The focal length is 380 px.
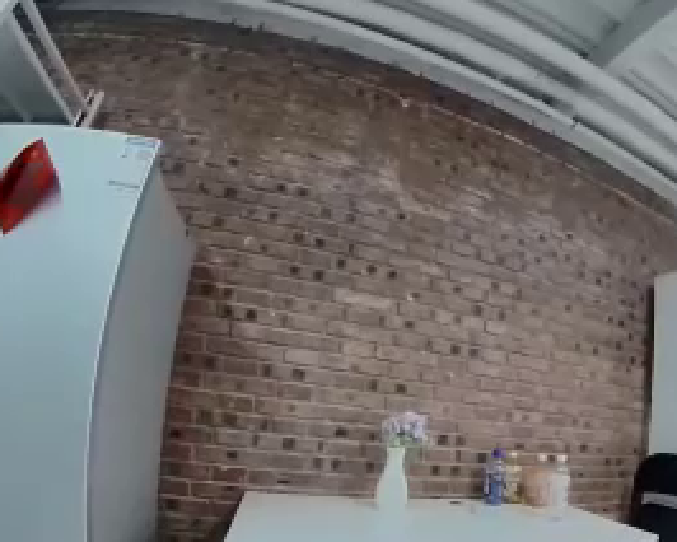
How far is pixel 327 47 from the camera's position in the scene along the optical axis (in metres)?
1.753

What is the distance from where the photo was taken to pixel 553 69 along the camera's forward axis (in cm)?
158.8

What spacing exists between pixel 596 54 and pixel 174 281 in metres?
2.048

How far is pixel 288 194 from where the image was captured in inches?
59.29

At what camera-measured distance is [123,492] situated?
81.1 cm

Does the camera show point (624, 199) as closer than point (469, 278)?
No

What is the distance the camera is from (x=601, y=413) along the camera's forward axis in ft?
4.588

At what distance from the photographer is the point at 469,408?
133.9cm

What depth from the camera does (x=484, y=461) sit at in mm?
1281

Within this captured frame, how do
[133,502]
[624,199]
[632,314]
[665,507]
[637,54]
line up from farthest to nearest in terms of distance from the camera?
1. [624,199]
2. [632,314]
3. [637,54]
4. [665,507]
5. [133,502]

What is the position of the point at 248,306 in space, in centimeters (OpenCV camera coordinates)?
(-30.6, 11.4, 136.3)

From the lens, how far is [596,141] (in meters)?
1.712

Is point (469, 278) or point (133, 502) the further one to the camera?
point (469, 278)

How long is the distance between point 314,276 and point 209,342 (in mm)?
416

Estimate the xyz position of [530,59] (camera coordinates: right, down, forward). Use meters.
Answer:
(0.799, -1.027, 1.608)

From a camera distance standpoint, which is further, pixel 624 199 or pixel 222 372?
pixel 624 199

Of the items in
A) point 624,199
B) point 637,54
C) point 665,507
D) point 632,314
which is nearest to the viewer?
point 665,507

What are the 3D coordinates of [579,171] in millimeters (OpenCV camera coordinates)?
(1200, -587, 1786)

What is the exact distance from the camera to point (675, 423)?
1199 mm

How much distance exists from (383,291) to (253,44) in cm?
121.9

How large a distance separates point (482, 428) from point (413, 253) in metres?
0.743

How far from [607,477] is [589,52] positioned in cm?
218.3

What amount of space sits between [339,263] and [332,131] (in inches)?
22.00
